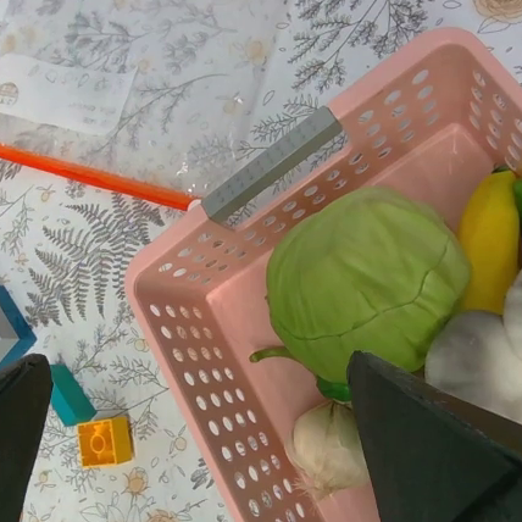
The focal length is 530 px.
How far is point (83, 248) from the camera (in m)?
0.424
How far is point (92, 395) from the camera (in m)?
0.407
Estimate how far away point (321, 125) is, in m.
0.254
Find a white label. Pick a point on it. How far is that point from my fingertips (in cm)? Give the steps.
Where the fingertips would meet: pixel (198, 363), depth ≈ 14.9 cm
White label: pixel (72, 98), depth ≈ 42.9 cm
Forward = object depth - fingertip depth = 42.9 - 14.9 = 28.0 cm
Right of the fingertips ≈ -10.4 cm
Down from the fingertips ≈ -18.2 cm
Distance = sqrt(forward^2 + right^2 + down^2) = sqrt(28.0^2 + (-10.4)^2 + (-18.2)^2) = 35.0 cm
